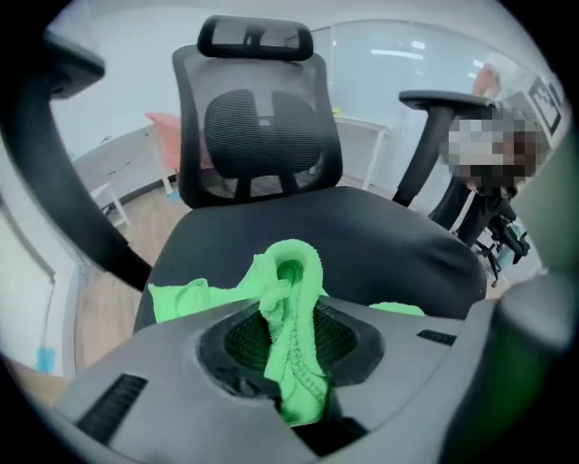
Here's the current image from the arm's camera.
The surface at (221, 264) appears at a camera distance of 15.5 centimeters.
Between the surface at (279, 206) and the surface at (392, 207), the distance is 26.5 centimeters.
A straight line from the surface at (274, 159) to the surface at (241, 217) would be 21.3 centimeters long.
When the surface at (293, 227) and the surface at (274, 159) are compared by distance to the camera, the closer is the surface at (293, 227).
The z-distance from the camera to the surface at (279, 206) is 30.0 centimeters.
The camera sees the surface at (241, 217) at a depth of 25.4 centimeters.
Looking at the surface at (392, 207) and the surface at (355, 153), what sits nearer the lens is the surface at (392, 207).
